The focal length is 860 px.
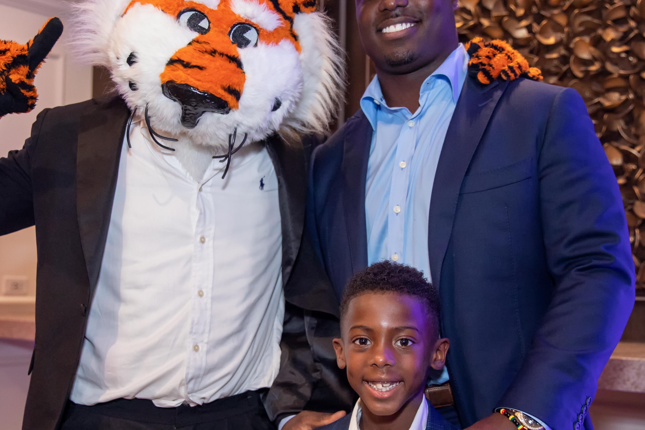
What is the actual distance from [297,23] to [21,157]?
0.59 m

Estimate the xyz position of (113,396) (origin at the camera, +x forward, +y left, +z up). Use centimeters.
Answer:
(153, 38, -33)

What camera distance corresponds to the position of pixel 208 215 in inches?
63.1

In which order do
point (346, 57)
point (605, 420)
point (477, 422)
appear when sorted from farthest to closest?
point (346, 57)
point (605, 420)
point (477, 422)

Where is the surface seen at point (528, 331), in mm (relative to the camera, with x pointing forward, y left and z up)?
(1344, -324, -183)

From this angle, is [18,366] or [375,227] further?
[18,366]

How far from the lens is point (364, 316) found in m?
1.29

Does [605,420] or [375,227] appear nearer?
[375,227]

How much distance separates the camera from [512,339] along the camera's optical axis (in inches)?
52.7

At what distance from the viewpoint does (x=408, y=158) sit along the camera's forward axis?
1.50 metres

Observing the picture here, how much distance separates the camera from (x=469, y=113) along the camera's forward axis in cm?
144

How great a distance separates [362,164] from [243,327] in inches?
14.9

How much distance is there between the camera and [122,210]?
1.60 m

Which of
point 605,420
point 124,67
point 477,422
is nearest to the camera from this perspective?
point 477,422

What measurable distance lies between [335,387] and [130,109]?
67cm

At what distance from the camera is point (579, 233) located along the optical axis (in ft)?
4.23

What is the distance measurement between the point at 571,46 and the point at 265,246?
1468mm

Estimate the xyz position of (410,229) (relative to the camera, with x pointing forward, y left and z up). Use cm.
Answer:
(146, -15, -3)

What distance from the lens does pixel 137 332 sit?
1.55 metres

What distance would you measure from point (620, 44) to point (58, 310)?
1843 millimetres

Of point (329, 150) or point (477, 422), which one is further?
point (329, 150)

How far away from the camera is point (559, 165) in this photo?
1335 mm

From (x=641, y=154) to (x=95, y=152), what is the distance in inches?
64.9
